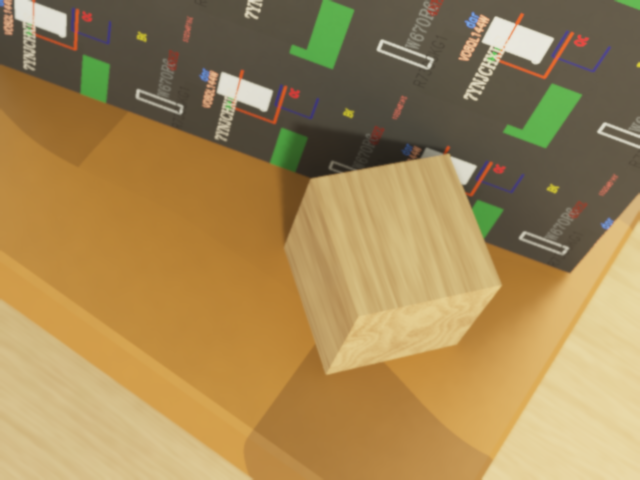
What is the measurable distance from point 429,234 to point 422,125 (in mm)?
31

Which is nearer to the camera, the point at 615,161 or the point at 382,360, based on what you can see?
the point at 615,161

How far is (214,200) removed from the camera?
14.74 inches

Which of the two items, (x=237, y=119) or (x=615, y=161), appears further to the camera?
(x=237, y=119)

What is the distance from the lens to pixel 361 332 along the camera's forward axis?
0.333 meters

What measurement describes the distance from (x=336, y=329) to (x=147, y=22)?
0.316ft

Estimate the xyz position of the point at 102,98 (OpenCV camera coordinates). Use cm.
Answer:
(-6.5, -4.2, 38.0)

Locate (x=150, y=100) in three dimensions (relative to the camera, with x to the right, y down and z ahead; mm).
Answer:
(-49, -41, 373)

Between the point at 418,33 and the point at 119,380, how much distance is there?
13.5cm

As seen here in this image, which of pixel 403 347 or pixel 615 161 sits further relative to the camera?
pixel 403 347

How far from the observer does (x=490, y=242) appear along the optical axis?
38.5 cm

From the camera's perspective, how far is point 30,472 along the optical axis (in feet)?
3.290

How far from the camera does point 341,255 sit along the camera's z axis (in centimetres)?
32.8

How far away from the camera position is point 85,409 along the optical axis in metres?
1.035

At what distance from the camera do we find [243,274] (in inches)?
14.39

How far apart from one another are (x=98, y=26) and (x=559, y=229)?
14.2 centimetres

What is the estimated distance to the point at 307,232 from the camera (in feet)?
1.142

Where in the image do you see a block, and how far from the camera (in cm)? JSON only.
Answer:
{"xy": [389, 262], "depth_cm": 33.0}
